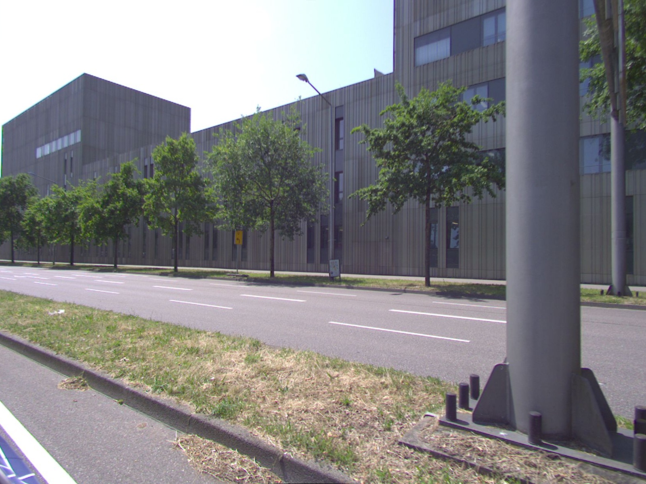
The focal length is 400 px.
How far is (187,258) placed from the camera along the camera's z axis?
134ft

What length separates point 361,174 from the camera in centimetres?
2852

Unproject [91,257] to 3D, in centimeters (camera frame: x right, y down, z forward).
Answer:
(-3184, 208, 5479)

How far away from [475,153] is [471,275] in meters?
9.19

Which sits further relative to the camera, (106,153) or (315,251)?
(106,153)

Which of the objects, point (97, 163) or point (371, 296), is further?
point (97, 163)

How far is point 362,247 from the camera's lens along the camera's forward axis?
2821 cm

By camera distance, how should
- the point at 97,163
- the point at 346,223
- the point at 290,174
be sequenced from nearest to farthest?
1. the point at 290,174
2. the point at 346,223
3. the point at 97,163

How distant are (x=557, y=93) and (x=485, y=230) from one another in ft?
73.7

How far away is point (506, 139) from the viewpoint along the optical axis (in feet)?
8.74

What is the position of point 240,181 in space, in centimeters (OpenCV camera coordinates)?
(-499, -357, 2439)

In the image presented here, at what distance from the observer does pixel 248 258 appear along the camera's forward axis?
35424 mm

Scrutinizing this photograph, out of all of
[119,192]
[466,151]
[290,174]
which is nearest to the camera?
[466,151]

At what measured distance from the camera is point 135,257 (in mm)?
47603

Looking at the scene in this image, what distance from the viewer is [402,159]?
18.9 meters

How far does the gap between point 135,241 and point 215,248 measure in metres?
15.0

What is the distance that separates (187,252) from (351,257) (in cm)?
2014

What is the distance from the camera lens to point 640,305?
1254 centimetres

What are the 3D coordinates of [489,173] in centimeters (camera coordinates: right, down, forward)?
(670, -269, 1639)

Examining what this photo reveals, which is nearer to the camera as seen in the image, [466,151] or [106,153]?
[466,151]

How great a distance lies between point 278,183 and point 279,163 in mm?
1475

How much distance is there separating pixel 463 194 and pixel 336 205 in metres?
9.37

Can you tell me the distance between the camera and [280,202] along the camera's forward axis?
27.7m
